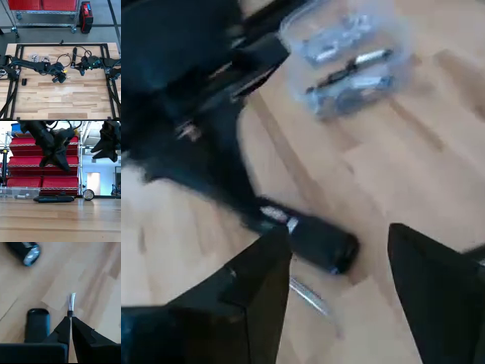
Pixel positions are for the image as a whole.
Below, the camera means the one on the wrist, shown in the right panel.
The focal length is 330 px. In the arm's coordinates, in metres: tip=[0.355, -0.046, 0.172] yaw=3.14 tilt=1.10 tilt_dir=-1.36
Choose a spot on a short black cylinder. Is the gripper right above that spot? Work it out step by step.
Short black cylinder: at (306, 240)
Going straight down, the gripper lands at: (420, 352)
Error right in the image ≈ -0.079 m
Error up in the image ≈ 0.096 m
Image right, in the arm's axes = (cos(yaw), sin(yaw)) = (cos(3.14), sin(3.14)) = (-1.000, 0.002)
Image up, in the arm's axes = (-sin(yaw), cos(yaw)) = (-0.002, -1.000)
Move = error right · image right + error up · image up = -0.079 · (-1.000, 0.002) + 0.096 · (-0.002, -1.000) = (0.079, -0.096) m
Goal = tip + move = (0.355, -0.046) + (0.079, -0.096) = (0.434, -0.142) m
Distance to move = √(0.079² + (-0.096)²) = 0.124 m
Lined up (within 0.02 m)? 0.124 ≥ 0.02, so no
